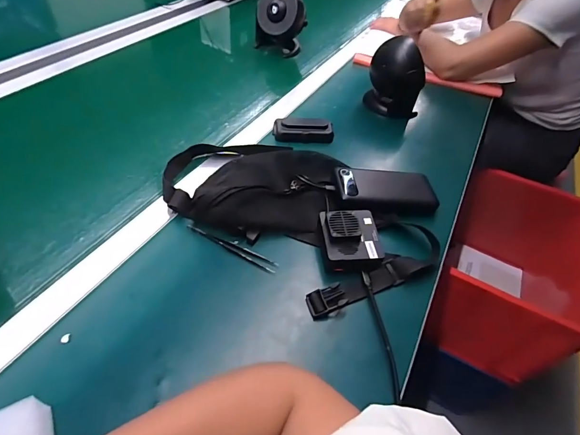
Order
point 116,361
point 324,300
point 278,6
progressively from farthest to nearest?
1. point 278,6
2. point 324,300
3. point 116,361

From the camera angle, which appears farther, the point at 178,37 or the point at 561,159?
the point at 178,37

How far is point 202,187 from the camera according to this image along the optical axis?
0.50m

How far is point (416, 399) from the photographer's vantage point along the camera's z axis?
1054mm

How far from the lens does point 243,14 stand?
45.09 inches

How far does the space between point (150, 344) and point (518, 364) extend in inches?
28.33

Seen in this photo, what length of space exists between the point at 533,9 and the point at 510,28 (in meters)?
0.05

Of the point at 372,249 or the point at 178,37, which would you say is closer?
the point at 372,249

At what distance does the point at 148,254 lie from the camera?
449 mm

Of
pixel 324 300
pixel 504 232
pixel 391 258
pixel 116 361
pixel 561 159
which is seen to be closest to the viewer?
pixel 116 361

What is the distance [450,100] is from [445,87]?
0.04 meters

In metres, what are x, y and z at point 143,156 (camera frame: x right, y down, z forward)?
(-0.239, -0.100, 0.569)

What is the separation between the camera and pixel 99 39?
2.631ft

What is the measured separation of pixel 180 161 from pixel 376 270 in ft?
1.09

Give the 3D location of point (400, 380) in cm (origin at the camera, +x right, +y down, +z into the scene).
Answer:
(11.5, 16.9, 36.4)

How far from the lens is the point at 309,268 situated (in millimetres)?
456

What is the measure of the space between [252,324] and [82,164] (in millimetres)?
378

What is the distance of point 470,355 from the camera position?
818 mm

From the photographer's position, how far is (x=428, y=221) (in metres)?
0.51

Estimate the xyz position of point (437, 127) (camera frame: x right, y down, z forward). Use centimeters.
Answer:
(37.1, -22.7, 87.0)

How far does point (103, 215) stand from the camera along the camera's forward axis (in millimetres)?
481

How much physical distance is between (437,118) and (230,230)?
65.5cm

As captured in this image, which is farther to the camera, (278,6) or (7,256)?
(278,6)
